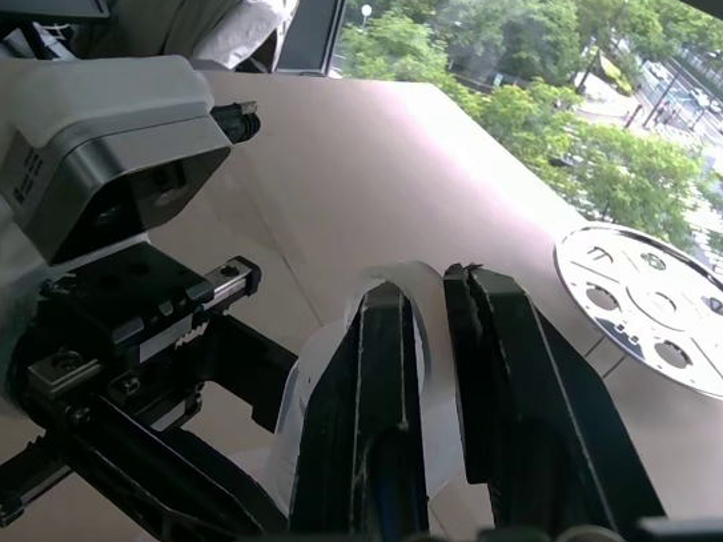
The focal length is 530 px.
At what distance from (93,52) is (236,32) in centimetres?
29.1

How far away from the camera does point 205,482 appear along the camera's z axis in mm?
126

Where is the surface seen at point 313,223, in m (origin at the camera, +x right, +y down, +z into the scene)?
(-0.044, -0.045, 0.489)

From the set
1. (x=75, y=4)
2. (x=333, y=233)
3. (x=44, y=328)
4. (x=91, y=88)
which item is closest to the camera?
(x=91, y=88)

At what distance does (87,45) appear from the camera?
3.225ft

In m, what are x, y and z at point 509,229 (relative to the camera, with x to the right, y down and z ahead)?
(0.167, -0.047, 0.584)

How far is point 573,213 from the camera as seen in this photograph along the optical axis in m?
0.66

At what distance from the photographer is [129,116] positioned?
11.5 centimetres

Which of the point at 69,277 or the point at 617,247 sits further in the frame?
the point at 617,247

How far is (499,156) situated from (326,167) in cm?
28.8

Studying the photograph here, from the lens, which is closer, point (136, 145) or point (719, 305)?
point (136, 145)

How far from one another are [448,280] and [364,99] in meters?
0.69

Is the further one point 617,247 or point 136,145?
point 617,247

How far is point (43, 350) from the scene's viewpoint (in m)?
0.14

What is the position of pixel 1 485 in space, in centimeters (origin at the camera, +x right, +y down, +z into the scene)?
(-9.4, 5.6, 13.9)

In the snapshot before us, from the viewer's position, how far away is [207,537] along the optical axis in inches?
4.81

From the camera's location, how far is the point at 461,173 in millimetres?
660

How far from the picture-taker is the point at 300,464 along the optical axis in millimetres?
64

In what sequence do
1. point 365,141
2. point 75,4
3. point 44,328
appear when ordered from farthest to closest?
point 75,4, point 365,141, point 44,328

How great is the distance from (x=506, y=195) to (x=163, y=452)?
586mm

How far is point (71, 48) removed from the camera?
3.352ft

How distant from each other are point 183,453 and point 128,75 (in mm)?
92

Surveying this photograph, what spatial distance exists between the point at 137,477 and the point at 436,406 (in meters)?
0.08
